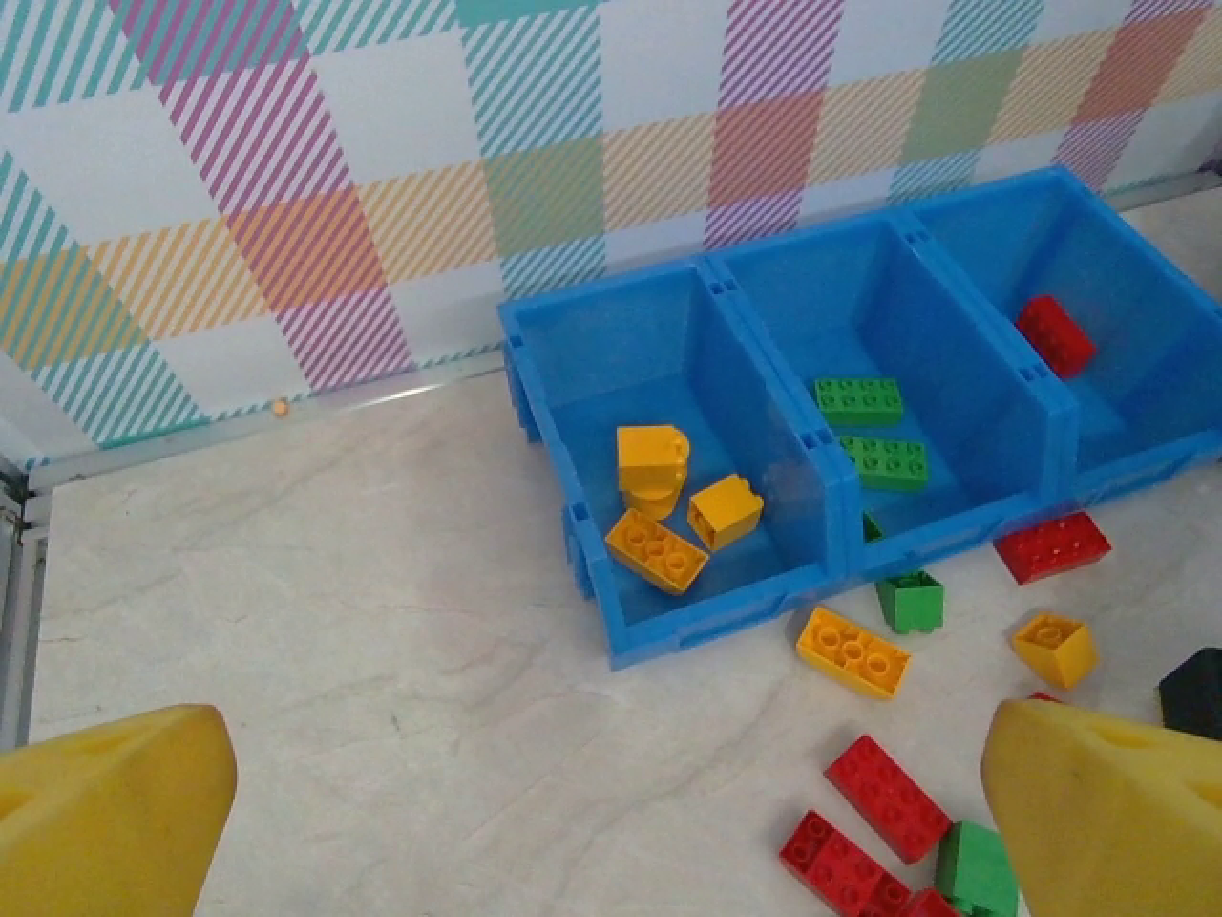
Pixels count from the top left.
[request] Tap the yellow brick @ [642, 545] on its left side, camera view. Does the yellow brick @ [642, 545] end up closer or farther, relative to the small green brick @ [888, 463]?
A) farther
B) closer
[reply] B)
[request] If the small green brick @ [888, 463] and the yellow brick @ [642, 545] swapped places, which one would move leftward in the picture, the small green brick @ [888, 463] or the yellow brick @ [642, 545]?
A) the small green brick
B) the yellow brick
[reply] A)
